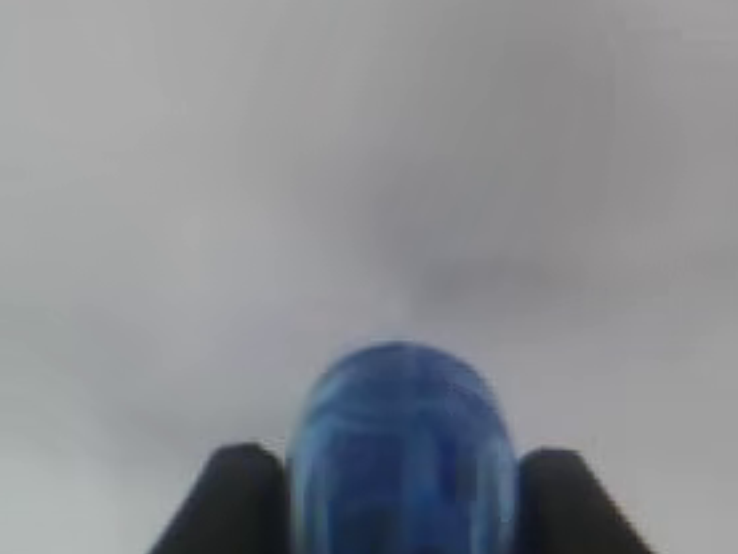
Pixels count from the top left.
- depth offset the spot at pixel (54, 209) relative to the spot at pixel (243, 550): 41 mm
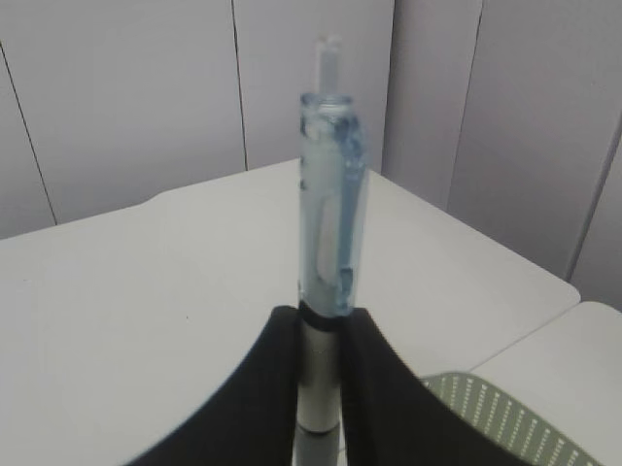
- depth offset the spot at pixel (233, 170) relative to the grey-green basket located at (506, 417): 597 mm
